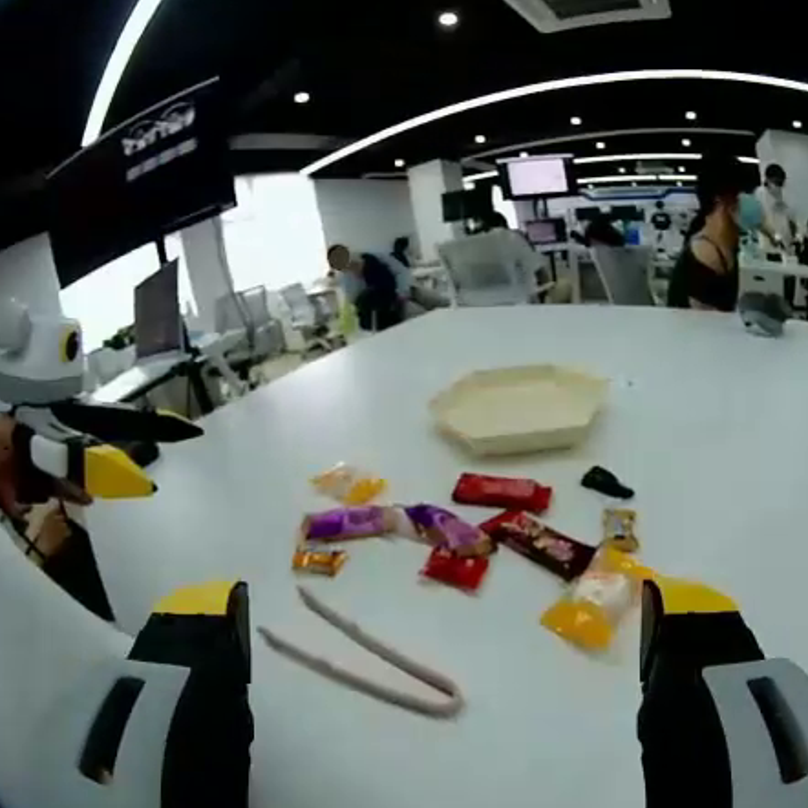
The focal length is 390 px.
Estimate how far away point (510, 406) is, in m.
0.49
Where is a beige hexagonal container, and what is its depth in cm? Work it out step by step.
Location: (505, 410)
Opposite edges: (435, 419), (604, 400)
Span in the image = √((604 - 435)² + (419 - 400)²) = 170 px
True span ≈ 20.3 cm
Distance from the camera = focal length · true span / span in the image = 390 · 20.3 / 170 = 46.6 cm
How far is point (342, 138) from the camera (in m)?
3.91
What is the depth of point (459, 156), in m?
5.44
